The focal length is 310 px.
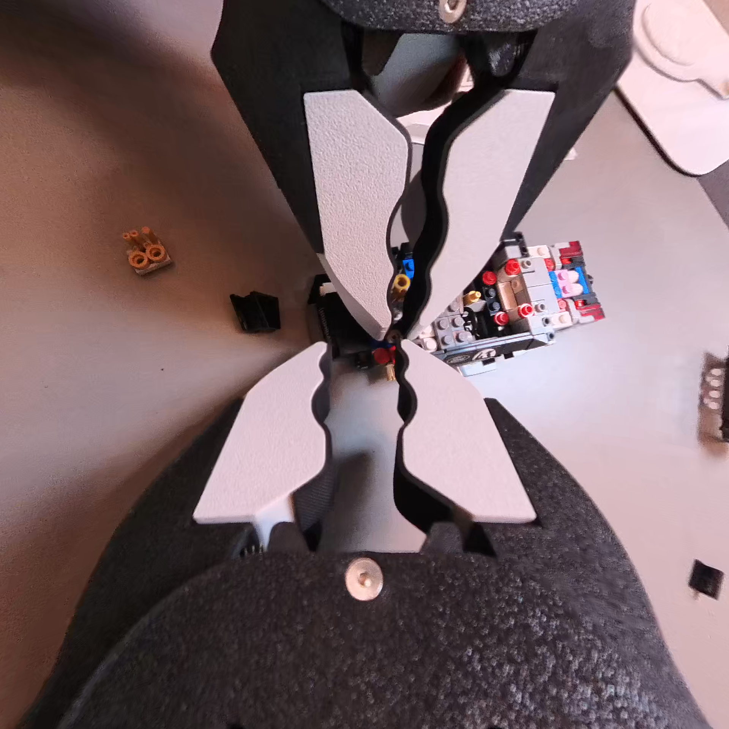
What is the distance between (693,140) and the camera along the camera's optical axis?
0.812ft

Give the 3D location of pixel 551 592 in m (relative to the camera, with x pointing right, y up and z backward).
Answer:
(0.029, -0.036, -0.048)

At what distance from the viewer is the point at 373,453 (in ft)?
0.51

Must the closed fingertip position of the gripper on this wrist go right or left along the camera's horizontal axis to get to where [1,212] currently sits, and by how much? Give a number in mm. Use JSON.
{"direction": "left", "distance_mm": 168}

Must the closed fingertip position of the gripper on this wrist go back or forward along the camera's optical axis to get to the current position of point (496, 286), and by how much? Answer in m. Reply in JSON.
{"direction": "forward", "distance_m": 0.021}

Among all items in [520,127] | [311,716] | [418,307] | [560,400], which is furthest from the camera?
[560,400]

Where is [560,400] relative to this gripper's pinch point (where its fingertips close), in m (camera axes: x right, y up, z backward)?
(0.118, -0.029, -0.040)

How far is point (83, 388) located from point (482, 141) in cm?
18.0

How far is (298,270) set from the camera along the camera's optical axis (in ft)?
0.54

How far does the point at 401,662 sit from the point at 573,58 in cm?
12.7

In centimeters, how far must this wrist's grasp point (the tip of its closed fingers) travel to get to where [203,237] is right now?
10.2

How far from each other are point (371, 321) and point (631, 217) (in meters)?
0.23

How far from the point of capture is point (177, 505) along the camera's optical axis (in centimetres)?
6.4

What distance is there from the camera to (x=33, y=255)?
0.463ft

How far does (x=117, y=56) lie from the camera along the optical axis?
16.6 cm

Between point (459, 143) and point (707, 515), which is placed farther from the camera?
point (707, 515)

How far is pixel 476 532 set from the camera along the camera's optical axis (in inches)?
2.46

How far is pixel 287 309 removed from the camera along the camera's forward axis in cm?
16.1

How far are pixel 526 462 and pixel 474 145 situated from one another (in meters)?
0.09

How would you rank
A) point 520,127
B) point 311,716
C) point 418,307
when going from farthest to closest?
point 418,307, point 520,127, point 311,716

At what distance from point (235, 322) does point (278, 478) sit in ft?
0.35

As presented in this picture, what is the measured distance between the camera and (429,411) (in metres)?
0.09

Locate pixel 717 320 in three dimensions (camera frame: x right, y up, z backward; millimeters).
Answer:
(256, 32, -222)

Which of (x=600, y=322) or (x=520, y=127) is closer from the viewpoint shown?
(x=520, y=127)

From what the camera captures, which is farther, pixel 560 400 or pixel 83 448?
pixel 560 400

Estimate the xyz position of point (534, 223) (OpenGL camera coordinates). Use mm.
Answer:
(114, 94, -205)

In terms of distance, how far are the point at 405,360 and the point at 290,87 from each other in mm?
83
